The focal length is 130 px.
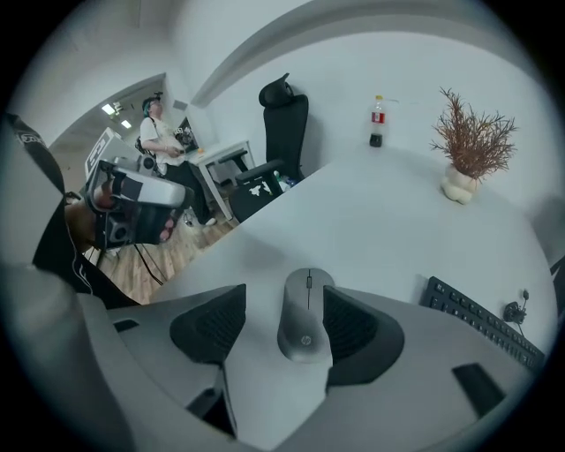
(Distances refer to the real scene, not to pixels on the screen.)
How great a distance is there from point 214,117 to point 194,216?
142.0 cm

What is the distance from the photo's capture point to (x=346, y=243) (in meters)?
0.203

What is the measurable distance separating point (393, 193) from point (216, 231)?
158.8 centimetres

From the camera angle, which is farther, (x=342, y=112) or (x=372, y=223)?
(x=342, y=112)

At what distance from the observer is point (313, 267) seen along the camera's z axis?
6.77 inches

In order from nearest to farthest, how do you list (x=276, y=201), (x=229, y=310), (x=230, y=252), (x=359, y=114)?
1. (x=229, y=310)
2. (x=230, y=252)
3. (x=276, y=201)
4. (x=359, y=114)

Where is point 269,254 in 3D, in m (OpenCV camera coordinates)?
(-0.019, 0.051, 0.217)

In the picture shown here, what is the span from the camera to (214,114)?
137.4cm

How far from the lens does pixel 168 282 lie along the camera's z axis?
0.665 ft

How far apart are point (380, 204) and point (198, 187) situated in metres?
1.720

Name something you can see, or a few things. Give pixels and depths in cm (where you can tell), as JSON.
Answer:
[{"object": "white table", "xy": [371, 222], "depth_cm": 22.2}, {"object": "small bottle", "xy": [377, 121], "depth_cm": 42.9}, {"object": "person", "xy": [160, 142]}, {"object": "black keyboard", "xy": [481, 322]}, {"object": "grey mouse", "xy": [306, 317], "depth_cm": 12.7}, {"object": "potted dry plant", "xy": [468, 160]}]

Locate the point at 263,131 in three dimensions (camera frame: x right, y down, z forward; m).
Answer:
(-0.156, -0.827, 1.062)

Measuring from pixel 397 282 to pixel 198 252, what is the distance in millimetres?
1556

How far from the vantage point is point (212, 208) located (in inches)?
72.33

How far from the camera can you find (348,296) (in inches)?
2.54

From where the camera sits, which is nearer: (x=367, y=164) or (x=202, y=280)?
(x=202, y=280)

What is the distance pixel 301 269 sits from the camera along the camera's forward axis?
17.4 cm

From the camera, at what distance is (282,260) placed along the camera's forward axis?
8.07 inches
